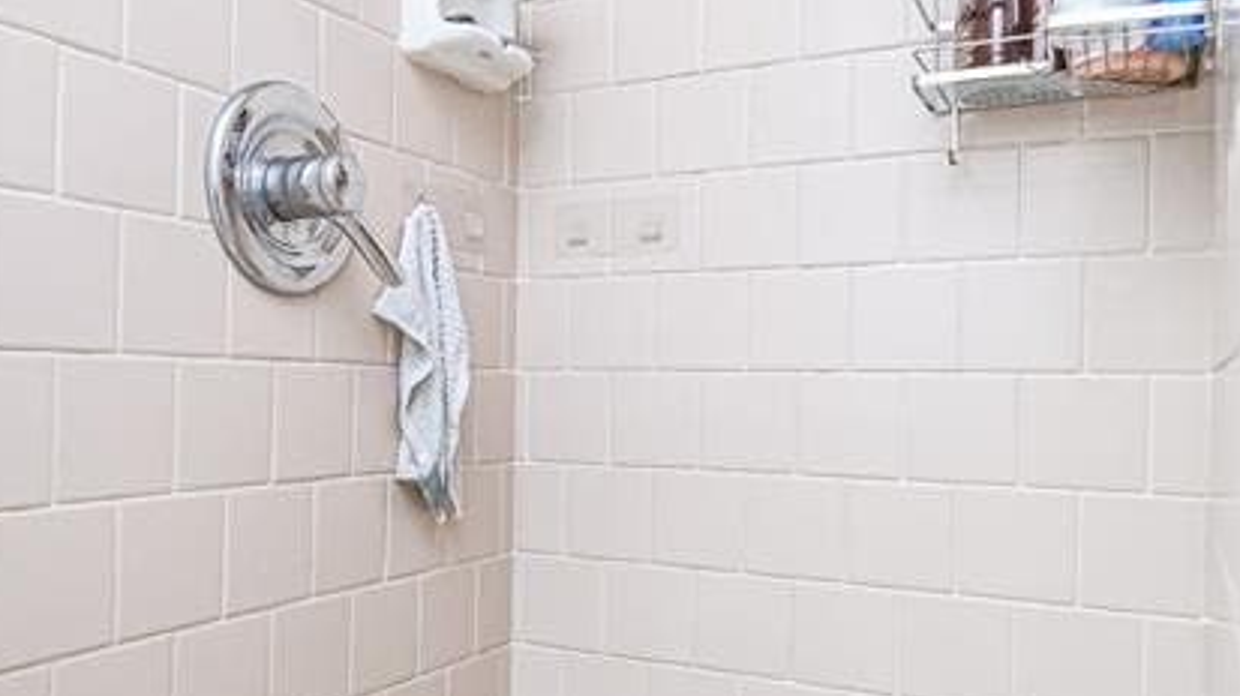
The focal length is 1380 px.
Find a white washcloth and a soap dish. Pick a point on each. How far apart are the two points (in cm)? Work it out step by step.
White washcloth: at (427, 361), depth ≈ 116.5 cm
Soap dish: at (466, 4), depth ≈ 124.1 cm
Difference across the image ≈ 32.2 cm
Depth difference = 124.1 - 116.5 = 7.6 cm
Distance = √(difference across the image² + depth difference²) = √(32.2² + 7.6²) = 33.1 cm
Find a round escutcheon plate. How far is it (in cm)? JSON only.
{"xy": [247, 187], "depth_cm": 99.5}
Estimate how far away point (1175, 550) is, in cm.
107.1
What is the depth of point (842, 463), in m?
1.21
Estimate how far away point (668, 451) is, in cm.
128.6
